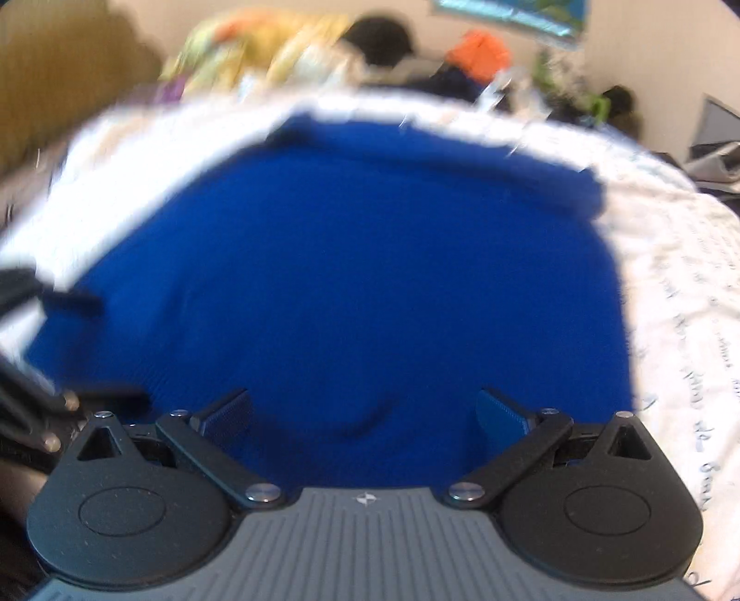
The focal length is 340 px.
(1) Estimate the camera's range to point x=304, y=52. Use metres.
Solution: Roughly 0.725 metres from the viewpoint.
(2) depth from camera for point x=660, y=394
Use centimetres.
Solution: Roughly 14.6 centimetres from the viewpoint.
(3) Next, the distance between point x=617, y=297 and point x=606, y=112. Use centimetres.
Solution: About 257.8 centimetres apart.
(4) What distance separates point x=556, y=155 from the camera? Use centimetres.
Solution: 44.3 centimetres, roughly.
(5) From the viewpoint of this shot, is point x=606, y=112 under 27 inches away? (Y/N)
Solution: N
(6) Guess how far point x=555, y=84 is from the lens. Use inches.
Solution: I'd say 67.4 inches.
